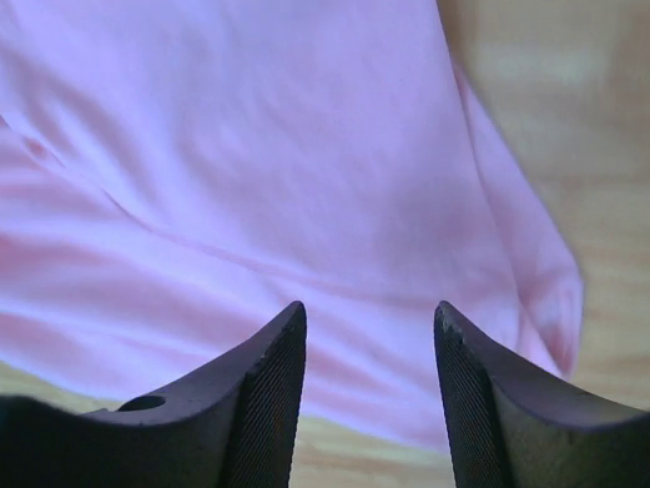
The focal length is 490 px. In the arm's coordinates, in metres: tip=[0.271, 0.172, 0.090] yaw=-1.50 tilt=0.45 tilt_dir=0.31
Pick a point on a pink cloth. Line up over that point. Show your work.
Pink cloth: pixel (225, 136)
Going straight down, the gripper lands at: (390, 226)
Error right in the image ≈ -0.066 m
Error up in the image ≈ 0.041 m
Image right, in the arm's axes = (cos(yaw), sin(yaw)) = (cos(-1.50), sin(-1.50)) = (0.071, -0.997)
Image up, in the arm's axes = (-sin(yaw), cos(yaw)) = (0.997, 0.071)
Move = error right * image right + error up * image up = -0.066 * (0.071, -0.997) + 0.041 * (0.997, 0.071) = (0.036, 0.069) m
Target = tip + move = (0.271, 0.172) + (0.036, 0.069) = (0.307, 0.241) m
Length of the move = sqrt(0.036^2 + 0.069^2) = 0.078 m
Lined up before moving (within 0.02 m)? 0.078 >= 0.02, so no
